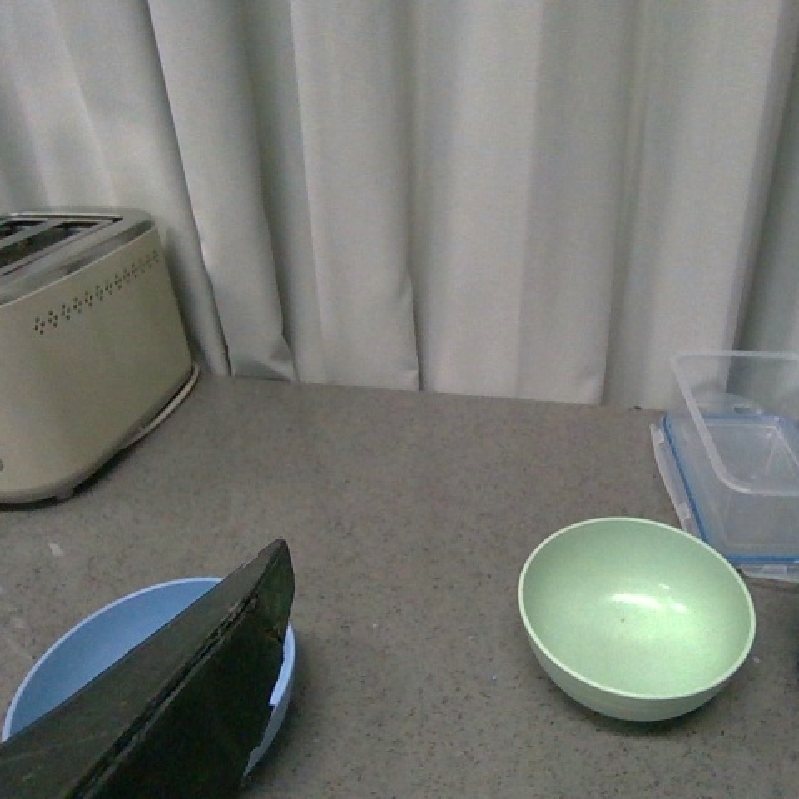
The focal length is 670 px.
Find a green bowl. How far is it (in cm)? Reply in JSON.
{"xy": [640, 620], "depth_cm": 42.9}
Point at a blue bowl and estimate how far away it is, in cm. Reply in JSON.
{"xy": [129, 620], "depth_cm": 37.9}
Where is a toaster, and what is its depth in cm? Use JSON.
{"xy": [77, 357], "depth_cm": 52.7}
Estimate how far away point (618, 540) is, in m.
0.439
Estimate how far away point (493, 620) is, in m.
0.440
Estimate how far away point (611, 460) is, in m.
0.603
